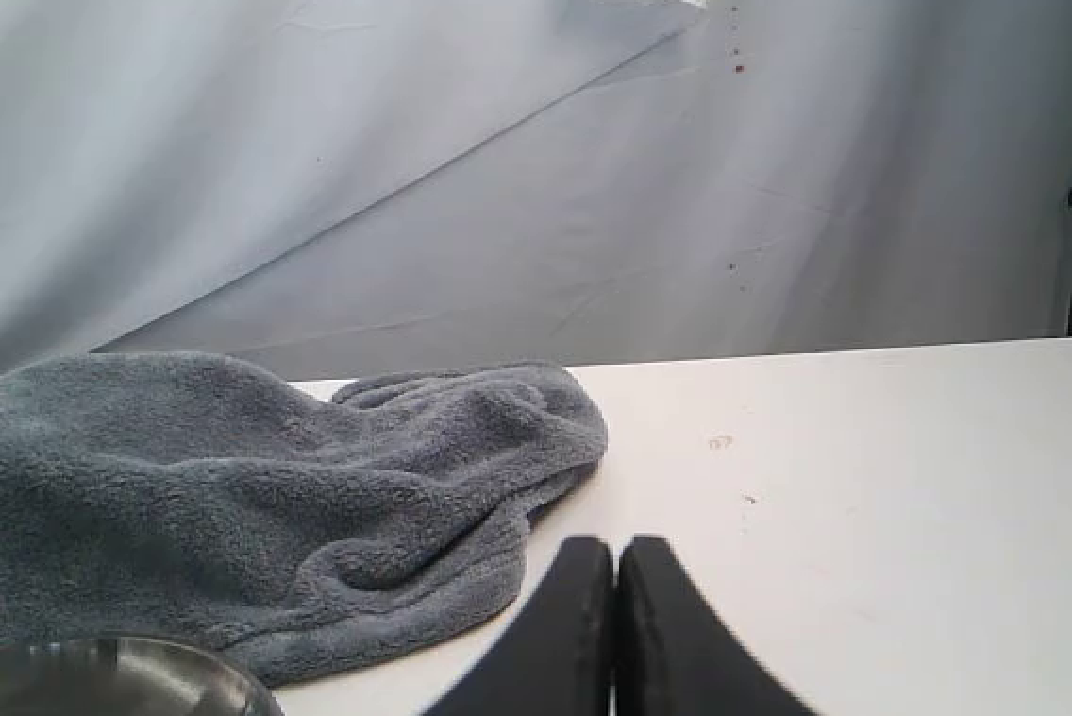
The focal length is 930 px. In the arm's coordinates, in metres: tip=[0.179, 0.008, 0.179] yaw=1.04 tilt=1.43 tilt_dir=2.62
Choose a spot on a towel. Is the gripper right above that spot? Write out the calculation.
Towel: pixel (265, 495)
Spot straight below the gripper: below the picture
Offset right in the picture ≈ -0.180 m
Offset up in the picture ≈ 0.293 m
Picture right, in the arm's axes = (cos(yaw), sin(yaw)) = (cos(1.04), sin(1.04)) = (0.506, 0.862)
Picture up, in the arm's axes = (-sin(yaw), cos(yaw)) = (-0.862, 0.506)
Move = offset right · picture right + offset up · picture up = -0.180 · (0.506, 0.862) + 0.293 · (-0.862, 0.506) = (-0.344, -0.007) m
Target = tip + move = (0.179, 0.008) + (-0.344, -0.007) = (-0.165, 0.001) m
Length of the move = √((-0.344)² + (-0.007)²) = 0.344 m
Lined up (within 0.02 m)? 0.344 ≥ 0.02, so no
